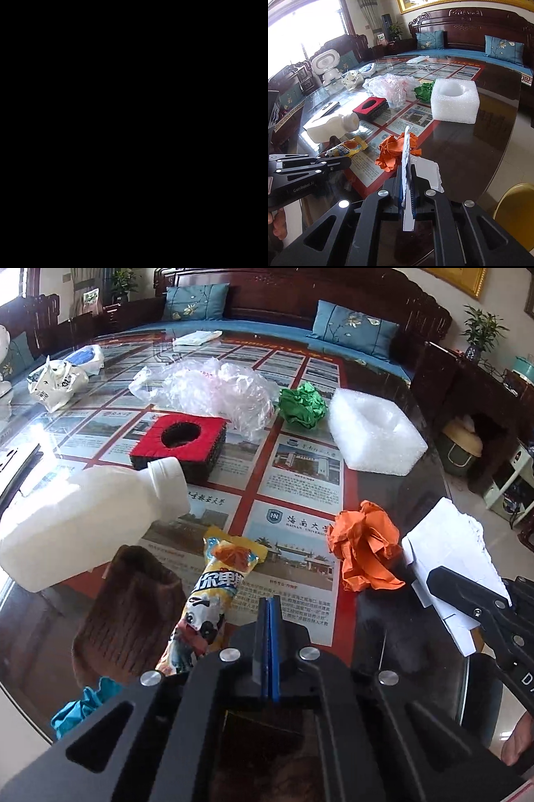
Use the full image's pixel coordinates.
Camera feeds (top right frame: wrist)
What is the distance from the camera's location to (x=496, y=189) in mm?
115

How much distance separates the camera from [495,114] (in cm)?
20.9

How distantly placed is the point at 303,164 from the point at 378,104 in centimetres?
19.5

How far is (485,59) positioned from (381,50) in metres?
1.422

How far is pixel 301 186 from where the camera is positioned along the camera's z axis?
7.9 cm

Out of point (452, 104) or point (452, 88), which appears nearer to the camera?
point (452, 104)

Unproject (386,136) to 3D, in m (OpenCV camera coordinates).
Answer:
(-0.027, 0.006, 0.235)

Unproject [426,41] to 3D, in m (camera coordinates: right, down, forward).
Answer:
(0.373, -1.404, 1.519)

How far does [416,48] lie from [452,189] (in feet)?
7.154

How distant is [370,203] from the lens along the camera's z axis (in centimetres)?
6.6

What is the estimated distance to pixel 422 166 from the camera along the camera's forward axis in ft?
0.435

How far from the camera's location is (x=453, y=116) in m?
0.205

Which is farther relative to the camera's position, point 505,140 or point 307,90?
point 307,90

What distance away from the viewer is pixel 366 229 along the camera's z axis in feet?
0.152

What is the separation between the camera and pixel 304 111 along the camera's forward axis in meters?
0.558

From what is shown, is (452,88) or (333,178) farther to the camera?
(452,88)

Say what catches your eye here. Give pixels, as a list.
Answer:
- wooden sofa (476, 30)
- gold bin (521, 213)
- glass table (466, 143)

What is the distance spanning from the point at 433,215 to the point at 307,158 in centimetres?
17.9
